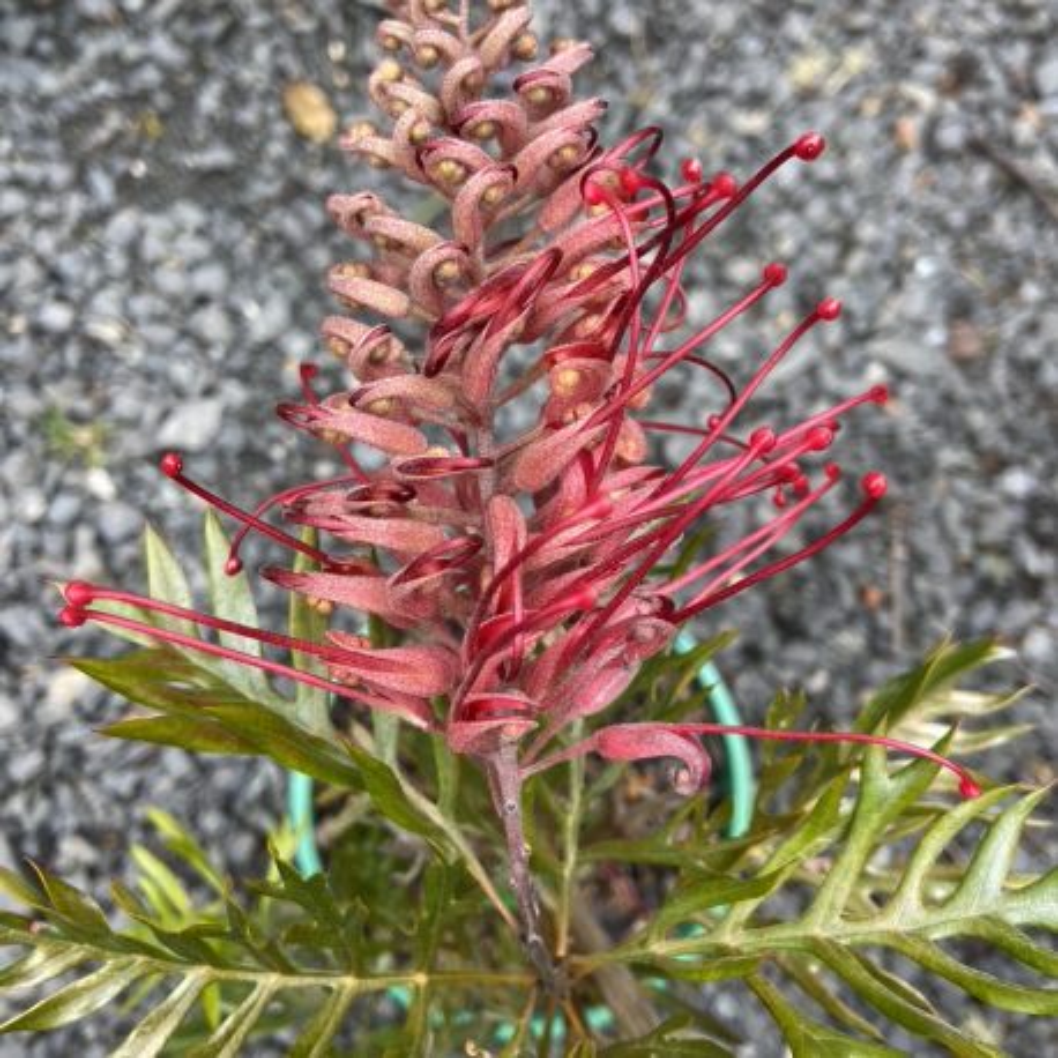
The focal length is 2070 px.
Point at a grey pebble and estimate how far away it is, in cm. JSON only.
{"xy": [192, 426], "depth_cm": 59.9}
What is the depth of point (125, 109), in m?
0.631
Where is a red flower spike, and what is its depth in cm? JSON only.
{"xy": [553, 490], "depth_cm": 32.9}
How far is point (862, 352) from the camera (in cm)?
62.3
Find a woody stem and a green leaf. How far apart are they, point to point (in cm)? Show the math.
Woody stem: pixel (520, 867), depth ≈ 35.4 cm
Green leaf: pixel (306, 661), depth ≈ 37.1 cm
Gap in the image plane ≈ 5.2 cm
Depth gap = 37.1 - 35.4 = 1.7 cm
Straight-line distance = √(gap in the image plane² + depth gap²) = √(5.2² + 1.7²) = 5.5 cm
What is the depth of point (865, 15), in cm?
66.5
